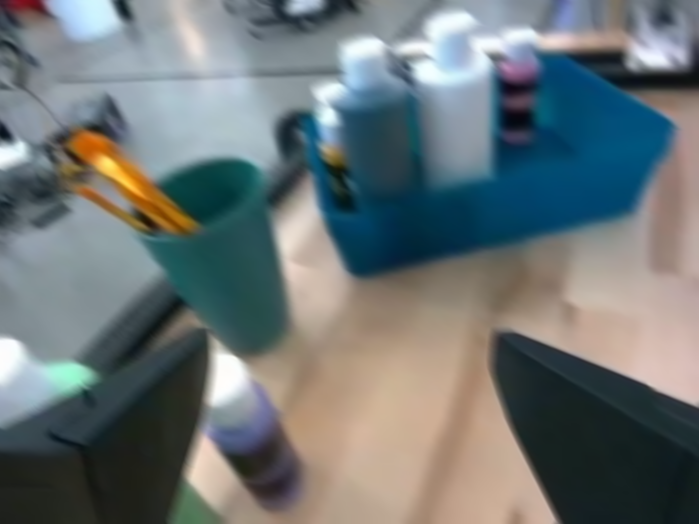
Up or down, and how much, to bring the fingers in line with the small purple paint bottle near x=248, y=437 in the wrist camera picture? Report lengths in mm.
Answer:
90 mm down.
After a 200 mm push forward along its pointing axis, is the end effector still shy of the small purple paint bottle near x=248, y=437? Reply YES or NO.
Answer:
NO.
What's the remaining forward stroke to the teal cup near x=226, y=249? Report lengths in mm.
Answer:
159 mm.
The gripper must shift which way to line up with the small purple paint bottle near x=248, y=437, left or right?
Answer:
Left.
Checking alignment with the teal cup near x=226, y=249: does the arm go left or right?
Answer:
Left.
